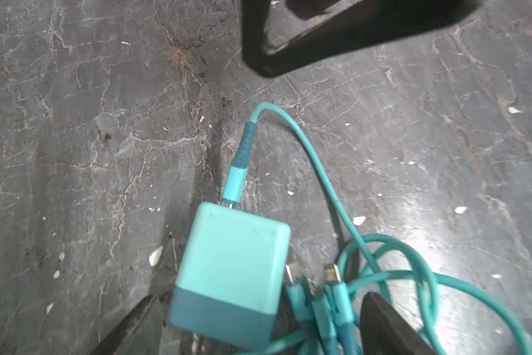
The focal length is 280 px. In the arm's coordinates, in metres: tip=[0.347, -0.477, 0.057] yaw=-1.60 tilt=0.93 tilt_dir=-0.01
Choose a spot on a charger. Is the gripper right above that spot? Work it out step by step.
Charger: at (229, 277)
Spot straight below the gripper: (260, 314)
Offset right in the image ≈ -0.011 m
Offset up in the image ≈ 0.012 m
Image right, in the arm's axes = (cos(yaw), sin(yaw)) = (cos(-1.60), sin(-1.60)) = (-0.029, -1.000)
Image up, in the arm's axes = (-sin(yaw), cos(yaw)) = (1.000, -0.029)
Move = offset right × image right + offset up × image up = -0.011 × (-0.029, -1.000) + 0.012 × (1.000, -0.029) = (0.012, 0.011) m
New position = tip + move = (0.347, -0.477) + (0.012, 0.011) = (0.359, -0.466) m
Length of the move = √(0.012² + 0.011²) = 0.016 m
Lined up (within 0.02 m)? 0.016 < 0.02, so yes
